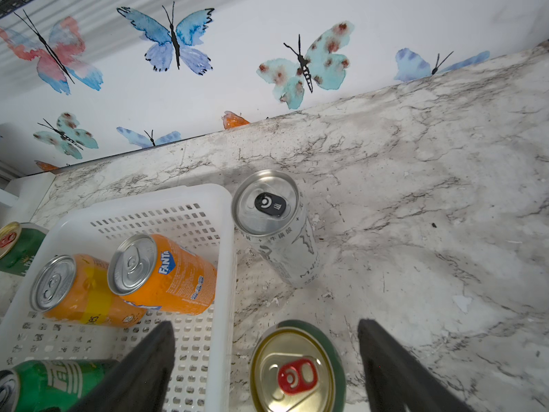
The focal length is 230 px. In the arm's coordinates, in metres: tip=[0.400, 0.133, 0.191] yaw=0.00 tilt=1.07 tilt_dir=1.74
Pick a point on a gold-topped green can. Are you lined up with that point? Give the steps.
Gold-topped green can: at (10, 252)
Spot straight below the gripper: (293, 348)
Error right in the picture: about -0.356 m
Error up in the picture: about 0.102 m
Picture right, in the arm's axes = (cos(yaw), sin(yaw)) = (cos(0.00), sin(0.00)) = (1.000, 0.000)
Picture up, in the arm's axes = (-sin(yaw), cos(yaw)) = (0.000, 1.000)
Move = error right * picture right + error up * picture up = -0.356 * (1.000, 0.000) + 0.102 * (0.000, 1.000) = (-0.356, 0.102) m
Target = tip + move = (0.400, 0.133) + (-0.356, 0.102) = (0.044, 0.235) m
Length of the move = sqrt((-0.356)^2 + 0.102^2) = 0.370 m
Lined up (within 0.02 m)? 0.370 >= 0.02, so no
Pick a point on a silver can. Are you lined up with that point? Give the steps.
Silver can: at (269, 209)
Spot straight below the gripper: (293, 348)
Error right in the picture: about -0.005 m
Error up in the picture: about 0.080 m
Picture right, in the arm's axes = (cos(yaw), sin(yaw)) = (cos(0.00), sin(0.00)) = (1.000, 0.000)
Picture up, in the arm's axes = (-sin(yaw), cos(yaw)) = (0.000, 1.000)
Move = error right * picture right + error up * picture up = -0.005 * (1.000, 0.000) + 0.080 * (0.000, 1.000) = (-0.005, 0.080) m
Target = tip + move = (0.400, 0.133) + (-0.005, 0.080) = (0.395, 0.213) m
Length of the move = sqrt((-0.005)^2 + 0.080^2) = 0.080 m
Lined up (within 0.02 m)? 0.080 >= 0.02, so no
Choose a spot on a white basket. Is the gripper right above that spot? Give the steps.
White basket: at (187, 213)
Spot straight below the gripper: (293, 348)
Error right in the picture: about -0.124 m
Error up in the picture: about 0.133 m
Picture right, in the arm's axes = (cos(yaw), sin(yaw)) = (cos(0.00), sin(0.00)) = (1.000, 0.000)
Picture up, in the arm's axes = (-sin(yaw), cos(yaw)) = (0.000, 1.000)
Move = error right * picture right + error up * picture up = -0.124 * (1.000, 0.000) + 0.133 * (0.000, 1.000) = (-0.124, 0.133) m
Target = tip + move = (0.400, 0.133) + (-0.124, 0.133) = (0.276, 0.266) m
Length of the move = sqrt((-0.124)^2 + 0.133^2) = 0.182 m
Lined up (within 0.02 m)? 0.182 >= 0.02, so no
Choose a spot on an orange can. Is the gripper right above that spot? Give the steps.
Orange can: at (161, 276)
Spot straight below the gripper: (293, 348)
Error right in the picture: about -0.116 m
Error up in the picture: about 0.053 m
Picture right, in the arm's axes = (cos(yaw), sin(yaw)) = (cos(0.00), sin(0.00)) = (1.000, 0.000)
Picture up, in the arm's axes = (-sin(yaw), cos(yaw)) = (0.000, 1.000)
Move = error right * picture right + error up * picture up = -0.116 * (1.000, 0.000) + 0.053 * (0.000, 1.000) = (-0.116, 0.053) m
Target = tip + move = (0.400, 0.133) + (-0.116, 0.053) = (0.284, 0.186) m
Length of the move = sqrt((-0.116)^2 + 0.053^2) = 0.128 m
Lined up (within 0.02 m)? 0.128 >= 0.02, so no
